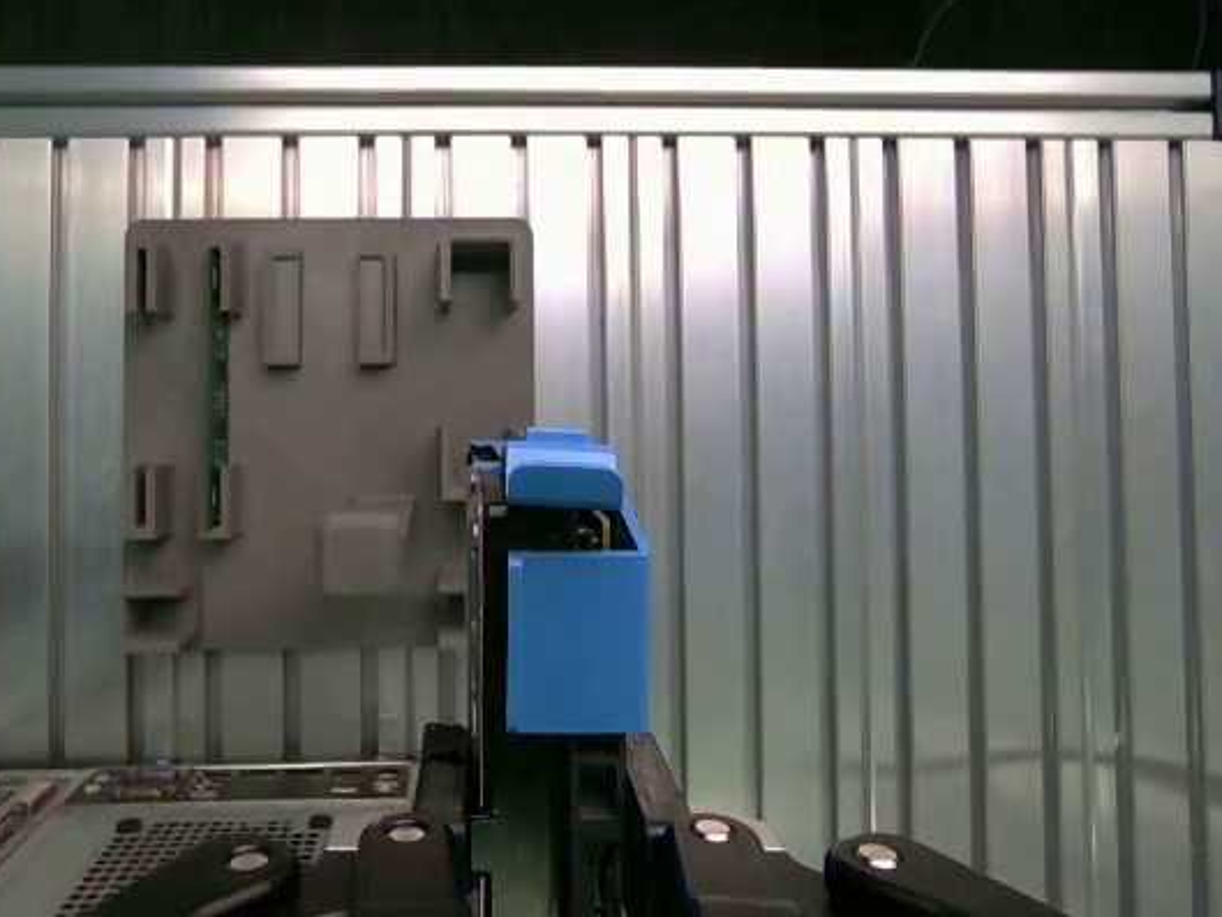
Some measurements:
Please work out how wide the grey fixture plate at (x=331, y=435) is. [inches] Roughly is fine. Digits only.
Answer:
7
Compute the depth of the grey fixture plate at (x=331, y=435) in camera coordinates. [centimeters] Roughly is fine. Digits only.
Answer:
46
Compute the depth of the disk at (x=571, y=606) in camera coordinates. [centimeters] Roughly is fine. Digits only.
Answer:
12
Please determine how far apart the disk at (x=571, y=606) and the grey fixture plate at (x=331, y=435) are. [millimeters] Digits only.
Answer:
350
